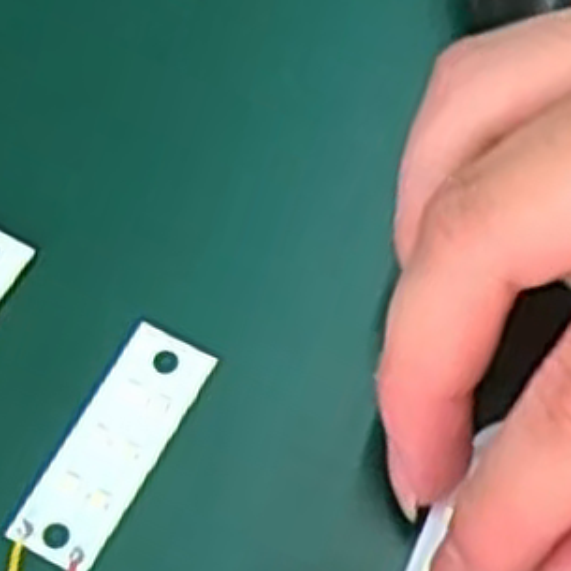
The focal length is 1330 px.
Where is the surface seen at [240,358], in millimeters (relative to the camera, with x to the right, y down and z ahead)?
(-8, 13, 243)

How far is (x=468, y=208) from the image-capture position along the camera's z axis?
195mm

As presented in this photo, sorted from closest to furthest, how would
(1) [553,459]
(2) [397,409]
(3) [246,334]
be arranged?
(1) [553,459] → (2) [397,409] → (3) [246,334]

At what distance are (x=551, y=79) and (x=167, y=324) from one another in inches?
3.32

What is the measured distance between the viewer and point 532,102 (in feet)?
0.668

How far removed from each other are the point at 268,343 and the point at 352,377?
17 mm

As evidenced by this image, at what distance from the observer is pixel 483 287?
0.197 metres

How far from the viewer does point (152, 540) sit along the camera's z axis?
0.228 metres

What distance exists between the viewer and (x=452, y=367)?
20.4 cm

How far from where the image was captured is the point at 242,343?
244 millimetres

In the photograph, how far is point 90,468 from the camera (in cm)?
23.3

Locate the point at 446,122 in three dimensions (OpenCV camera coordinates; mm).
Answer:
(25, -25, 208)

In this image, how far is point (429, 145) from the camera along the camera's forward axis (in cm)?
21.0

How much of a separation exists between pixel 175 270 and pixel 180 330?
1.4cm

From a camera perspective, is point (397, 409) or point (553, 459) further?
point (397, 409)

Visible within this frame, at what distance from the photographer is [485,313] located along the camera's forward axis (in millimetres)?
199

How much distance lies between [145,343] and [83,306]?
1.4 centimetres

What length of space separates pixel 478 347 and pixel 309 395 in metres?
0.046

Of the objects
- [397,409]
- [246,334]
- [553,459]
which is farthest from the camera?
[246,334]

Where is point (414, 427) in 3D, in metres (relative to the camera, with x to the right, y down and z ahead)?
(0.021, 0.023, 0.211)

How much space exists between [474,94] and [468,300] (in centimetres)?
3.2

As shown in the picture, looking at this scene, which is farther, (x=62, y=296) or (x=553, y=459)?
(x=62, y=296)

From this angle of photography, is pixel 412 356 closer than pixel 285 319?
Yes
